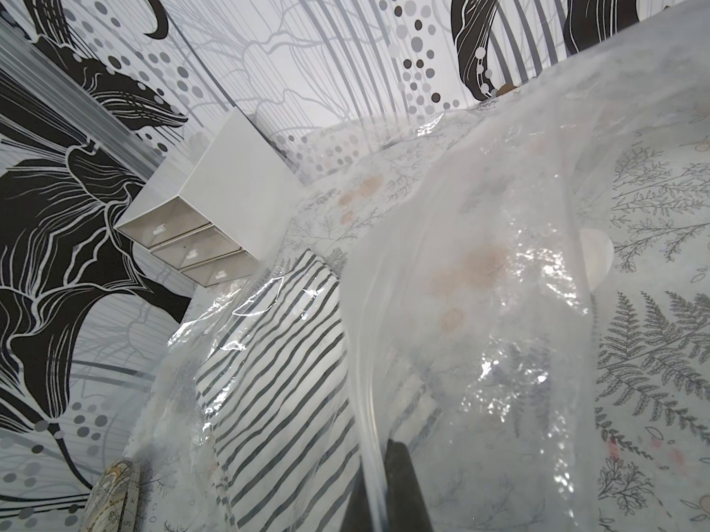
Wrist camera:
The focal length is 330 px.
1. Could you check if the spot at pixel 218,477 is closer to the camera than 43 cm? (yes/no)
yes
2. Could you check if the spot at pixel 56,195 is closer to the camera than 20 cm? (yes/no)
no
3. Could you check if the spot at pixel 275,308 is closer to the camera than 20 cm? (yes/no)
no
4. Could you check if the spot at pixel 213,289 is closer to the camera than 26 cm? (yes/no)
no
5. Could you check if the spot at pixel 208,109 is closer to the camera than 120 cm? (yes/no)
yes
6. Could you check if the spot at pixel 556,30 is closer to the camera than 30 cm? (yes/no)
no
